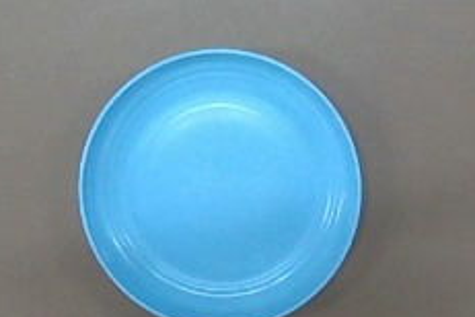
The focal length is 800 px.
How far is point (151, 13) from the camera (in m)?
0.579
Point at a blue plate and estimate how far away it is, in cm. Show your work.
Pixel: (218, 171)
Endpoints: (121, 90), (320, 289)
Size in the image = sqrt((320 - 121)**2 + (289 - 90)**2) = 281 px
Real size ~ 19.7 cm
Depth = focal length * real size / size in the image = 800 * 19.7 / 281 = 56.1 cm
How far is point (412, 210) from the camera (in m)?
0.573
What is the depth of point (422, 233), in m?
0.573
